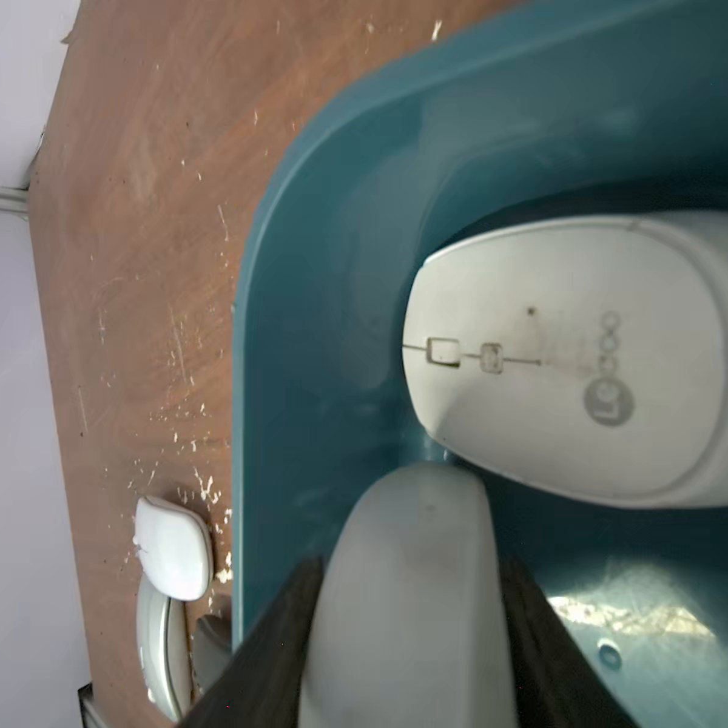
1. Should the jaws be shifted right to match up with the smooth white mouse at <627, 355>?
yes
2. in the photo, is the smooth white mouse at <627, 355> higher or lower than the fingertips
higher
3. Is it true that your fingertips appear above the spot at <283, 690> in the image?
yes
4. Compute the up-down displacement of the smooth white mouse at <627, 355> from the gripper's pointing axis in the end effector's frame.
up 5.5 cm
